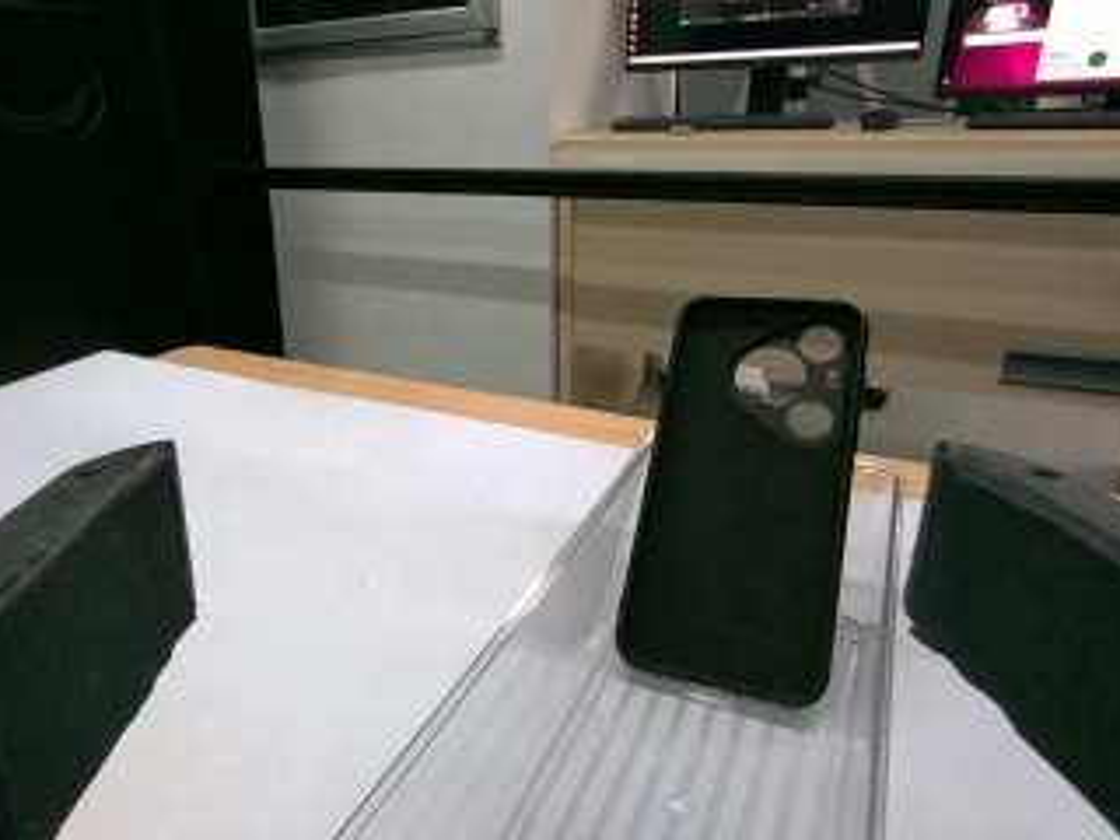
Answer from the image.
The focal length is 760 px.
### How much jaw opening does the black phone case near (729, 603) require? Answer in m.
0.077 m

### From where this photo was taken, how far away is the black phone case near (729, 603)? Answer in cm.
29.4 cm

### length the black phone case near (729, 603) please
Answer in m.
0.160 m

